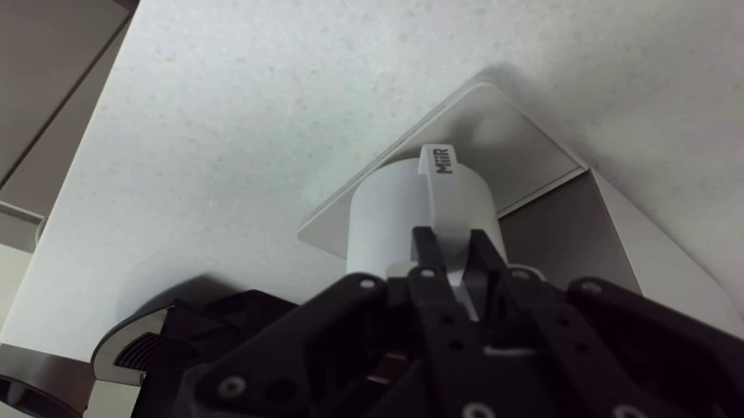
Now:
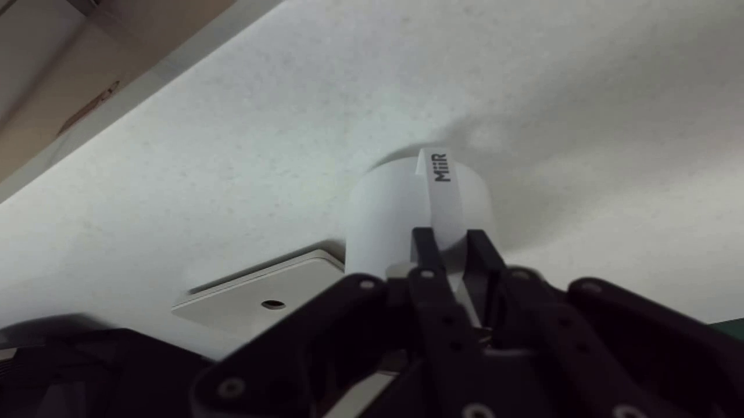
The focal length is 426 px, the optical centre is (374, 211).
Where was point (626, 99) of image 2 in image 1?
out of view
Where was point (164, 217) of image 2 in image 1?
[270, 82]
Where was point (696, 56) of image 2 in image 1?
out of view
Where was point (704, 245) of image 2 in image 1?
out of view
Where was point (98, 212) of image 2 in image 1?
[195, 95]
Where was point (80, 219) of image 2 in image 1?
[178, 113]
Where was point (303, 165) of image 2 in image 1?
out of view
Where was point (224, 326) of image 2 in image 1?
hidden
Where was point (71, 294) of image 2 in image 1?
[191, 245]
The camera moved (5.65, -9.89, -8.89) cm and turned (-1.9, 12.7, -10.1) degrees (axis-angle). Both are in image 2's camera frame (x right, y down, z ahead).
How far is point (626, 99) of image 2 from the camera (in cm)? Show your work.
Match in image 1: out of view, so can't triangulate
Depth ~ 22.0 cm
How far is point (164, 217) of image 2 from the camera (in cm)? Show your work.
Match in image 1: (270, 82)
Lens distortion: small
Without the rotation = (270, 82) rotated by (1.9, -12.7, 10.1) degrees = (190, 29)
Parallax in y = 29 - 217 = -188 px
Pixels from centre = 29 - 211 = -182 px
Depth = (focal length * move down - pixels from centre * move ahead) / parallax = (426 * (-9.89) - (-182) * (-8.89)) / (-188) = (-4213.14 - 1617.98) / (-188) = -5831.12 / (-188) = 31.0 cm
